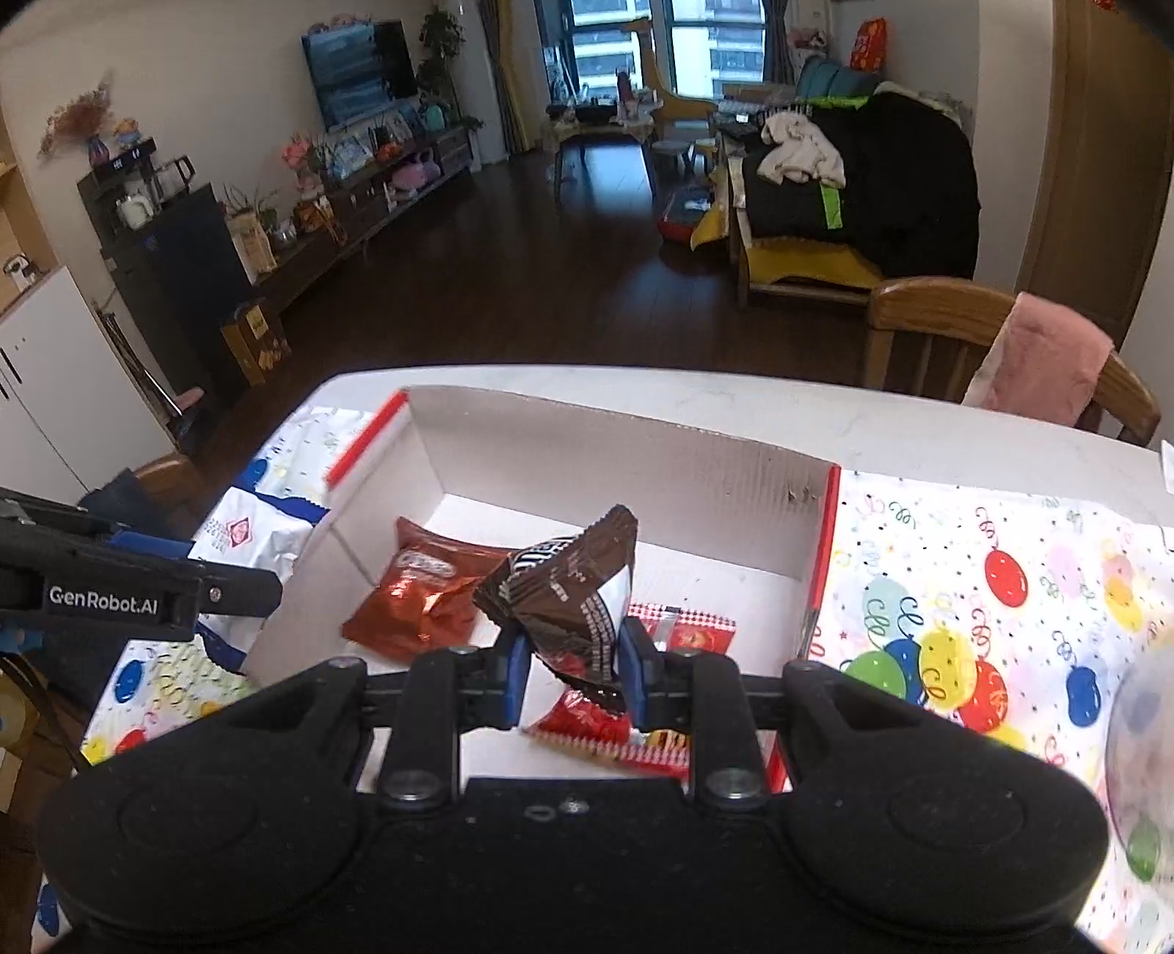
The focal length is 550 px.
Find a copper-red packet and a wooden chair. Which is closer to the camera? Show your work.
Copper-red packet: at (419, 599), depth ≈ 31.6 cm
Wooden chair: at (947, 331), depth ≈ 55.6 cm
Depths: 31.6 < 55.6
Closer: copper-red packet
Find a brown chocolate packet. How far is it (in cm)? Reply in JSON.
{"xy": [573, 588], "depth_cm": 12.4}
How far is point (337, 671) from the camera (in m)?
0.085
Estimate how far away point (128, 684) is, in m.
0.338
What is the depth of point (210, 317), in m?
1.816
